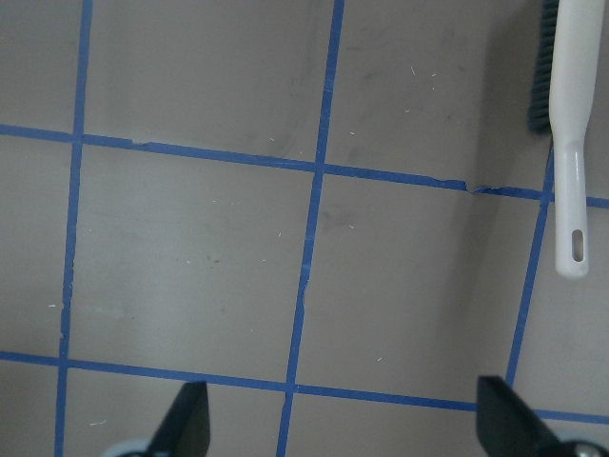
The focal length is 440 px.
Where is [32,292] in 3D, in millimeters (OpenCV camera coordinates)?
(-286, 66, 462)

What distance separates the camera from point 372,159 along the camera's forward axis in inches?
17.70

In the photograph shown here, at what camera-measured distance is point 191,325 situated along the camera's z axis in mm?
469

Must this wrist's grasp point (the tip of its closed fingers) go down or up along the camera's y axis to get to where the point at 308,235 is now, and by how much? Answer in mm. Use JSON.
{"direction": "up", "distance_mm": 52}

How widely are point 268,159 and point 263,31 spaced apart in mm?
123

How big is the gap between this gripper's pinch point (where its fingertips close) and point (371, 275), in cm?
31.1

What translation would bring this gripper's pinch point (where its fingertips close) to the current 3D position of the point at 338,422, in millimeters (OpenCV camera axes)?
(24, 154, 326)

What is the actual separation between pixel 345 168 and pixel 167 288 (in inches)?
8.78

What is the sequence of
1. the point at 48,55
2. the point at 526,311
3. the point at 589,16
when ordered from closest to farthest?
the point at 589,16 < the point at 48,55 < the point at 526,311

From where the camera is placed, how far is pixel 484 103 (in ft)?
1.46

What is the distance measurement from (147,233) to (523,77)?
1.353 feet

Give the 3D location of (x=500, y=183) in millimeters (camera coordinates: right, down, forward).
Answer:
(200, -48, 455)

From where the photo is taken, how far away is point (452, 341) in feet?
1.56

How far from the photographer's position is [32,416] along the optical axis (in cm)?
48.0

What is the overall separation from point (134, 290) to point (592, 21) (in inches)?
19.69

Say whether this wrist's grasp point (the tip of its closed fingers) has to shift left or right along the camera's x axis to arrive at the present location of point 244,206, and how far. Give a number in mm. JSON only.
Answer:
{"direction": "left", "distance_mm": 75}

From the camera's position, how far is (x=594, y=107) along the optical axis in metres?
0.45

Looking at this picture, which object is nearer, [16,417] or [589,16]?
[589,16]

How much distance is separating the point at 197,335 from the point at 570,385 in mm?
412

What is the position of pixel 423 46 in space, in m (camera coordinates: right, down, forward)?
(0.117, -0.182, 0.436)

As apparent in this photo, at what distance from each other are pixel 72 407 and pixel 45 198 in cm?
22.9

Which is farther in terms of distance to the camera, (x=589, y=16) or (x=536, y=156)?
(x=536, y=156)

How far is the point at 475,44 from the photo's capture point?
0.44 m

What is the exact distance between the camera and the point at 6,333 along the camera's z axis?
1.534ft

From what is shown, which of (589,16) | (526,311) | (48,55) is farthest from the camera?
(526,311)

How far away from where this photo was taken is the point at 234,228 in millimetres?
456

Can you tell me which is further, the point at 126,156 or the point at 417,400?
the point at 417,400
